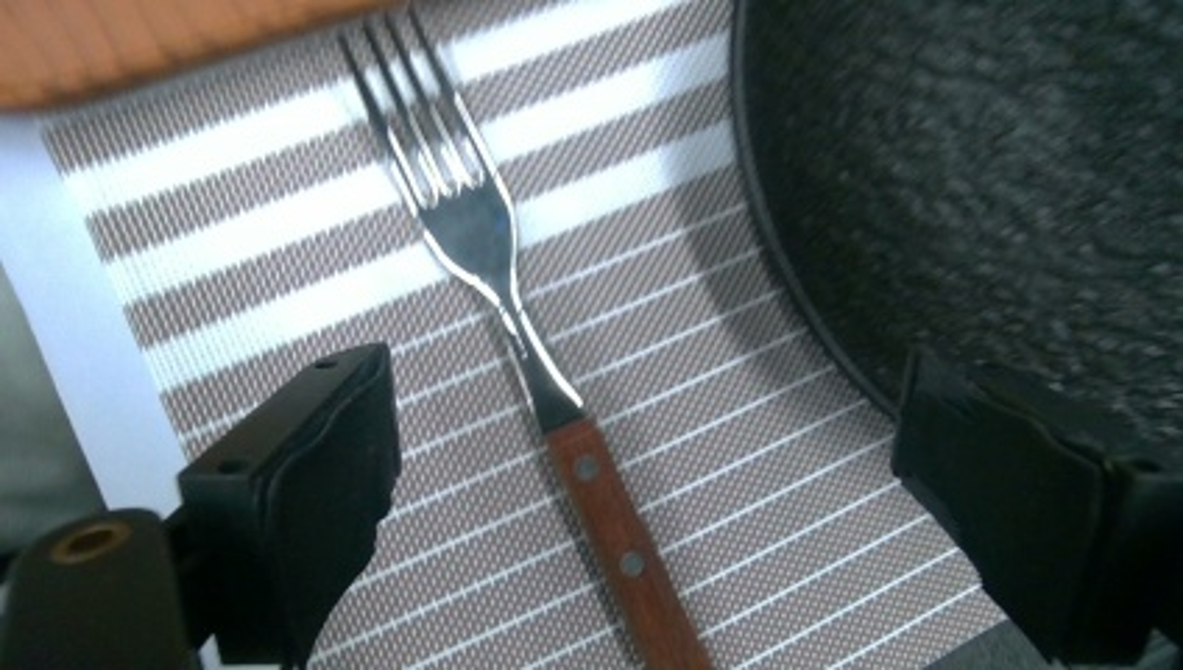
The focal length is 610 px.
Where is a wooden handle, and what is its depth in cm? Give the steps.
Pixel: (668, 643)
Edges: (601, 562), (649, 539)
Size in the image = √((649 − 601)² + (562 − 539)²) = 53 px
Physical size ≈ 1.3 cm
Depth = focal length × physical size ÷ size in the image = 610 × 1.3 ÷ 53 = 15.0 cm
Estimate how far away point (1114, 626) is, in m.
0.063
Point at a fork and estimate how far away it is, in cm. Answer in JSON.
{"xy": [450, 182], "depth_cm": 15.6}
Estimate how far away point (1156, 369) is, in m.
0.170
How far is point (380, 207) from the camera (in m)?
0.154
